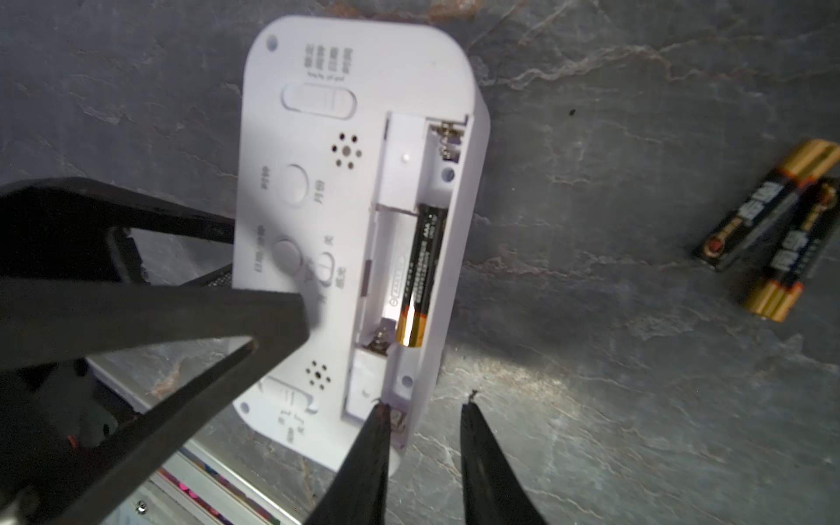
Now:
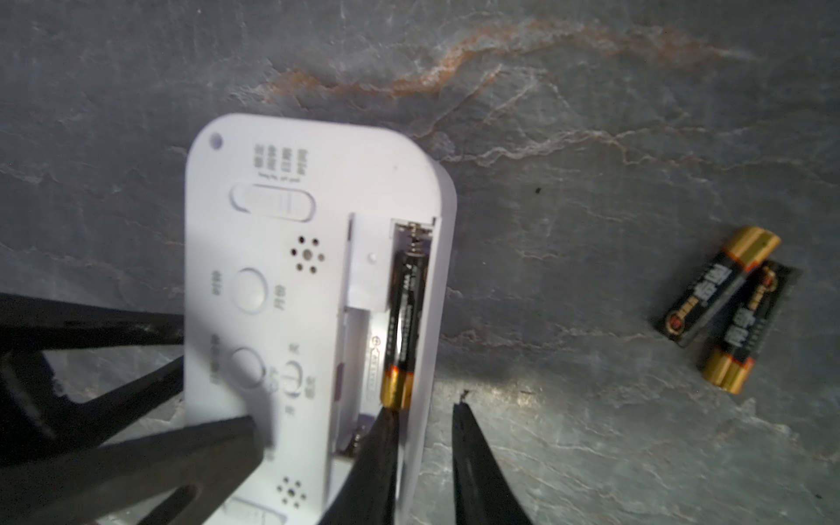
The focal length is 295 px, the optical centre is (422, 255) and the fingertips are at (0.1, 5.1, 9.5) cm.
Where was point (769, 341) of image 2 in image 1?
[822, 267]
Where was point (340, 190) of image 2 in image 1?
[380, 87]
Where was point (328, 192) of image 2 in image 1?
[369, 90]
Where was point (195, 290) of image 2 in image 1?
[246, 184]
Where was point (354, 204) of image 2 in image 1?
[391, 102]
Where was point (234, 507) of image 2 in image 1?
[269, 384]
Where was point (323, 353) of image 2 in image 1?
[354, 245]
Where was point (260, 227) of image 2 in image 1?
[306, 124]
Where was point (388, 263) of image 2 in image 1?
[419, 163]
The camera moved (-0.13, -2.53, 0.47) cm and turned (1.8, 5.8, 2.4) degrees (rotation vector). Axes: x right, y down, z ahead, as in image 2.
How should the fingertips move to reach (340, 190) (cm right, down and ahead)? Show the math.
In image 1: (380, 87)
Lens distortion: small, but non-square pixels can throw off triangulation
Estimated depth ≈ 7.6 cm
Right of the camera = (x - centre x) × depth / focal length = (340 - 422) × 7.6 / 295 = -2.1 cm
Down from the camera = (y - centre y) × depth / focal length = (190 - 255) × 7.6 / 295 = -1.7 cm
From the fingertips = (right, down, depth) - fingertips = (-2.1, -1.7, 7.6) - (0.1, 5.1, 9.5) = (-2.2, -6.8, -1.9) cm
Between the fingers? no
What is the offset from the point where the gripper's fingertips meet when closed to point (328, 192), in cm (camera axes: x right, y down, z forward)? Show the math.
In image 1: (369, 90)
Lens distortion: small, but non-square pixels can throw off triangulation
Estimated depth ≈ 7.6 cm
Right of the camera = (x - centre x) × depth / focal length = (328 - 422) × 7.6 / 295 = -2.4 cm
Down from the camera = (y - centre y) × depth / focal length = (192 - 255) × 7.6 / 295 = -1.6 cm
From the fingertips = (right, down, depth) - fingertips = (-2.4, -1.6, 7.6) - (0.1, 5.1, 9.5) = (-2.5, -6.7, -1.9) cm
Between the fingers? no
